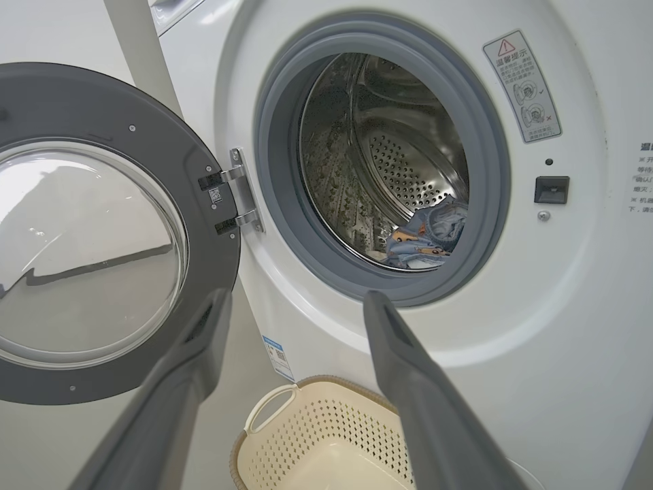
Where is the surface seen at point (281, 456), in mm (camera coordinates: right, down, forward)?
(-71, 338, 521)

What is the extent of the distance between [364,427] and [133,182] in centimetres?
48.8

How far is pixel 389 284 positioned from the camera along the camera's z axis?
0.45 metres

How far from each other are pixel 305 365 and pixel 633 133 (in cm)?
54.9

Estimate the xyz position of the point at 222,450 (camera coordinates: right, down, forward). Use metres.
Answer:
(-0.193, 0.387, 0.599)

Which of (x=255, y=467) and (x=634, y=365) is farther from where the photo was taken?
(x=255, y=467)

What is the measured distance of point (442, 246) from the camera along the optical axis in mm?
496

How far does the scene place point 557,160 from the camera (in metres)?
0.26

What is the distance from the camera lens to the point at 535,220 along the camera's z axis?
28.7 cm

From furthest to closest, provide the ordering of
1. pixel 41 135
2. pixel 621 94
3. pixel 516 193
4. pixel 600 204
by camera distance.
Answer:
1. pixel 41 135
2. pixel 516 193
3. pixel 600 204
4. pixel 621 94

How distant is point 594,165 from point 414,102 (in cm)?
38.8

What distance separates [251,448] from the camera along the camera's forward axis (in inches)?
18.77

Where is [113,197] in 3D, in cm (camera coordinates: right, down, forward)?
(-26.6, -5.9, 38.9)

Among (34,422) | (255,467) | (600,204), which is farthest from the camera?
(34,422)

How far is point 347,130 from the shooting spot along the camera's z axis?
63.7 centimetres

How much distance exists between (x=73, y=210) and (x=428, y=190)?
22.26 inches

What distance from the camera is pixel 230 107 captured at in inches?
17.31

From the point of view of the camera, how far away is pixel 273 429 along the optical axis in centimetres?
51.3

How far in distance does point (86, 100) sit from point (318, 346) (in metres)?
0.47

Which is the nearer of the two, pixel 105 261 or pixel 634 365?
pixel 634 365

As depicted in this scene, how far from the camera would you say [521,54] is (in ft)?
0.79

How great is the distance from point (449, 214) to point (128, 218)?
459 millimetres
